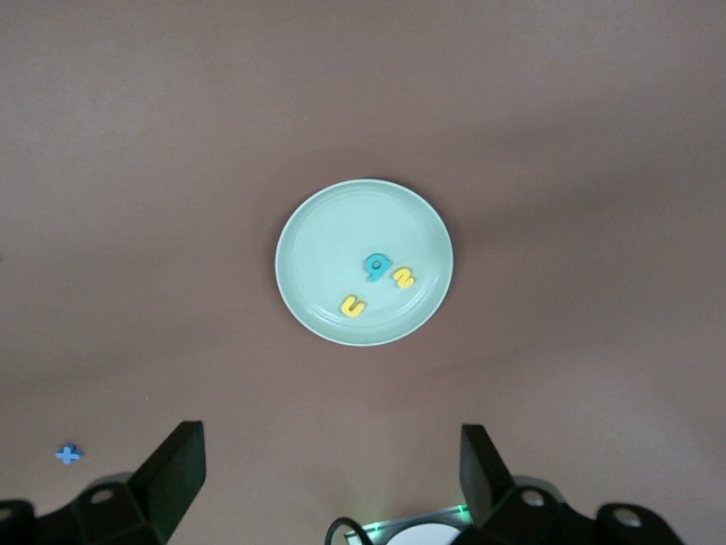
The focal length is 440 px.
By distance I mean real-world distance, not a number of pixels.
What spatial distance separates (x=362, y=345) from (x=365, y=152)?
0.236m

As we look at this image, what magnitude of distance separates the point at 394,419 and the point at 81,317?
41.3 cm

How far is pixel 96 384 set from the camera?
553 millimetres

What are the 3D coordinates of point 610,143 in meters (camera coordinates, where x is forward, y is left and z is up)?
(0.477, -0.269, 0.143)

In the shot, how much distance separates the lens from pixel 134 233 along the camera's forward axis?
48.4cm

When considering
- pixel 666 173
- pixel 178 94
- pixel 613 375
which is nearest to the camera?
pixel 178 94

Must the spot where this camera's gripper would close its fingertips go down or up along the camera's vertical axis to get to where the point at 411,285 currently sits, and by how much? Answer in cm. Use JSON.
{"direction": "up", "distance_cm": 4.6}

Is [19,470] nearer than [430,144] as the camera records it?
No

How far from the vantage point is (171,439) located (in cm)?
13.3

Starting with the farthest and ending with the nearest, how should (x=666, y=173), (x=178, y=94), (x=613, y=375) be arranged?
(x=613, y=375)
(x=666, y=173)
(x=178, y=94)

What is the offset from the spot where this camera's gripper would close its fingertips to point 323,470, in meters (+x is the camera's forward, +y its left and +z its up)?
(0.464, 0.049, -0.222)

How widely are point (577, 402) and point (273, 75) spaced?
565mm

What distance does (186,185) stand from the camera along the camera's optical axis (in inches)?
18.44

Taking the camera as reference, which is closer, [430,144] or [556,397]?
[430,144]

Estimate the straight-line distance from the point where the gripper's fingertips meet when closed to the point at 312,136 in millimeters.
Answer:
360

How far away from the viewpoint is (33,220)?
473 mm

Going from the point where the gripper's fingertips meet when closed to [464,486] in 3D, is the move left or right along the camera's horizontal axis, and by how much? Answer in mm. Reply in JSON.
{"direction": "right", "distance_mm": 43}

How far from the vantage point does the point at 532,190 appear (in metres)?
0.491

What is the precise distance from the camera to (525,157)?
47.7 cm

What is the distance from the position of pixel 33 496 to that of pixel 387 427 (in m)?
0.507

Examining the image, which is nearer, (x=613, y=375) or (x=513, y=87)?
(x=513, y=87)

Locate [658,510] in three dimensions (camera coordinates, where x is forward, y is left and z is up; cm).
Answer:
(69.7, -46.9, -37.8)

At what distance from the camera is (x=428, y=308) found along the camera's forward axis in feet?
1.708

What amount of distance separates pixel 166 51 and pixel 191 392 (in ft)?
1.301

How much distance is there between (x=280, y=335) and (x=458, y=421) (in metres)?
0.275

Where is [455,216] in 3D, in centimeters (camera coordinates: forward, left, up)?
(49.8, -10.2, 6.6)

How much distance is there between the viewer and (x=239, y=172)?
0.467 meters
